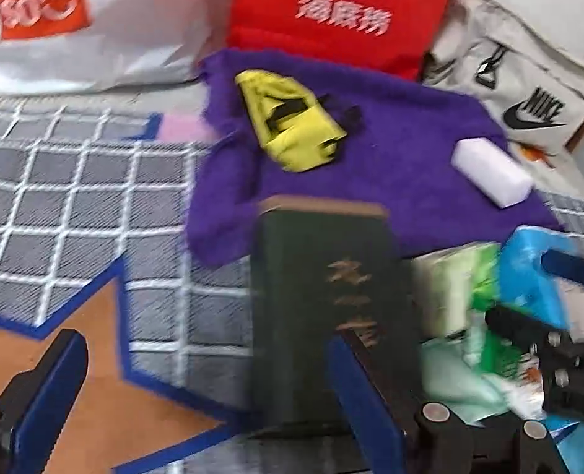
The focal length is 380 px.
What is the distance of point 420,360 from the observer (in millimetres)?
168

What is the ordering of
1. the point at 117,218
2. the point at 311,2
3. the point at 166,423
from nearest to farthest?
the point at 166,423
the point at 117,218
the point at 311,2

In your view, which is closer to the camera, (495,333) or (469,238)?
(495,333)

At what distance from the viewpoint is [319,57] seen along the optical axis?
375 mm

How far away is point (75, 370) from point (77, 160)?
0.708 ft

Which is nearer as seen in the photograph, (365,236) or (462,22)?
(365,236)

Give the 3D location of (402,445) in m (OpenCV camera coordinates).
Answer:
(0.026, 0.043, 0.070)

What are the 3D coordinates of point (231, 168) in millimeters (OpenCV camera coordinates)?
(-37, -43, 234)

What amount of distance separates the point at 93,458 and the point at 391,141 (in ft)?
1.17

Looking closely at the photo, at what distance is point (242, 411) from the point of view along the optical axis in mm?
186

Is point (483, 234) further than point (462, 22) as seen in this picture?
No

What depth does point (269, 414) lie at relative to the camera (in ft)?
0.48

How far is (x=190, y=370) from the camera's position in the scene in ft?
0.62

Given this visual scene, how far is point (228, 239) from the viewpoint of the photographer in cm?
22.3

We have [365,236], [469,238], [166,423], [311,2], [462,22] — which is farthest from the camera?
[462,22]

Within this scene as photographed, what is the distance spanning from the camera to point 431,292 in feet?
0.79

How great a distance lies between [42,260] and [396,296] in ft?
0.68

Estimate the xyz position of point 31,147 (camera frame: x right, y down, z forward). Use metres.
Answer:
(-0.202, -0.073, 0.244)

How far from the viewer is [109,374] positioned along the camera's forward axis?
17.6 centimetres

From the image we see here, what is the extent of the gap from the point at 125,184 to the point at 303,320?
168 mm

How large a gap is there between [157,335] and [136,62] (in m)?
0.23

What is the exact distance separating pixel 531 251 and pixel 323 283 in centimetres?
18.8

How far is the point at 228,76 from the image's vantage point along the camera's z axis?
1.016 feet
